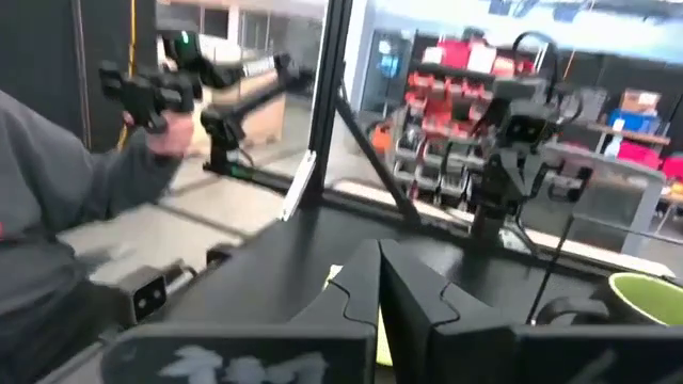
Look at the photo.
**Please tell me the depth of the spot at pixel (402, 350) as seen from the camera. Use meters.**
0.077 m

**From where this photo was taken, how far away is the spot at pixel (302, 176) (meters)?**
0.664 m

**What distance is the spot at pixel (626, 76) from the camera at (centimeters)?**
342.1 cm

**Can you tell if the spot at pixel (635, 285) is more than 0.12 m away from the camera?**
yes

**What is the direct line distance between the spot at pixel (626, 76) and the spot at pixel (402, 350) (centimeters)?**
453.1 cm

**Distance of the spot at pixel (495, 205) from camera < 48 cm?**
no

